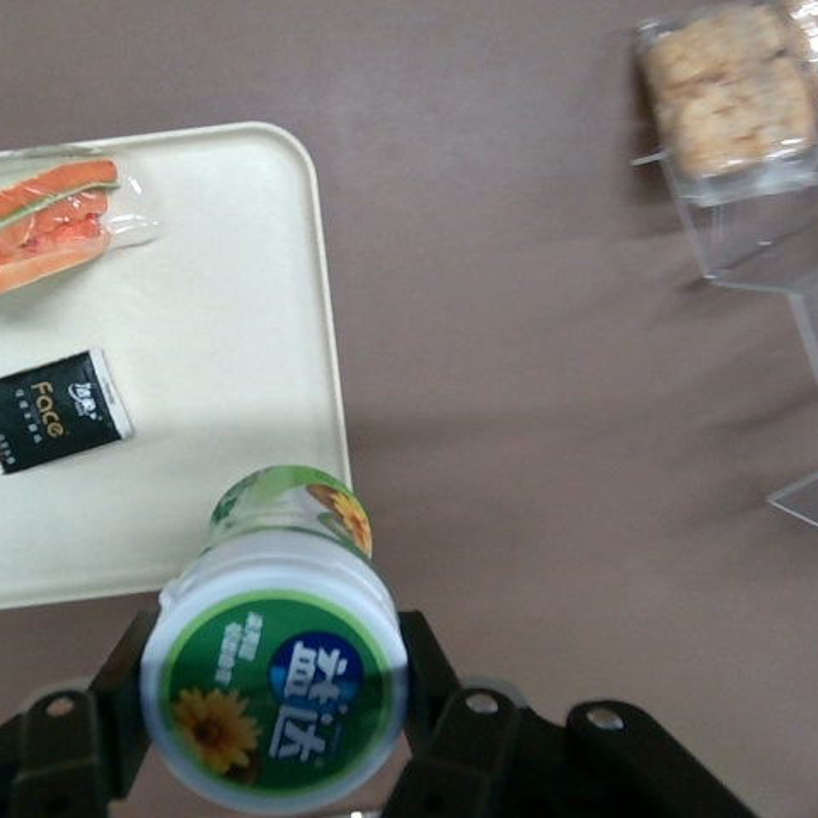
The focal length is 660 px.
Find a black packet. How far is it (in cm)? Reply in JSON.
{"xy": [45, 413], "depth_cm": 36.7}
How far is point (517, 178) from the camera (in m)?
0.38
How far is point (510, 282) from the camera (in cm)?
39.3
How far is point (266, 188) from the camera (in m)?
0.38
